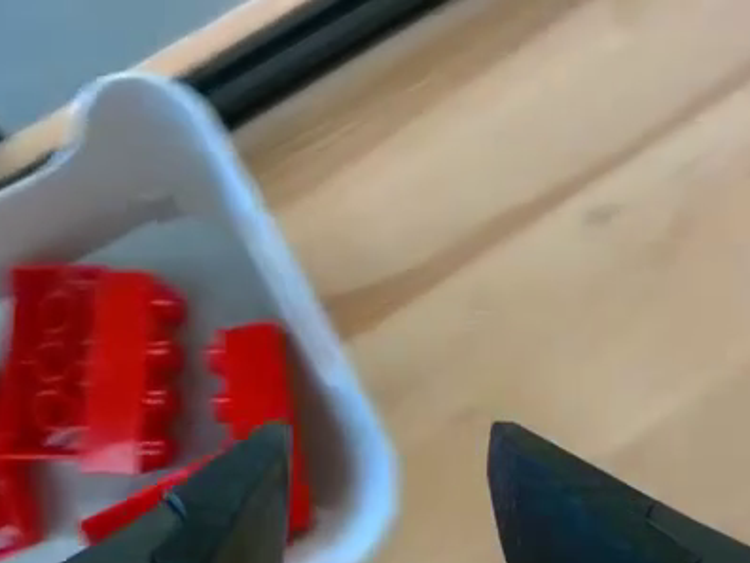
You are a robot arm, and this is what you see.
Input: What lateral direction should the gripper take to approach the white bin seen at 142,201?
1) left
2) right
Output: 1
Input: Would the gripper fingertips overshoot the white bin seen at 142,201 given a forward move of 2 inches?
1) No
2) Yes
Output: 1
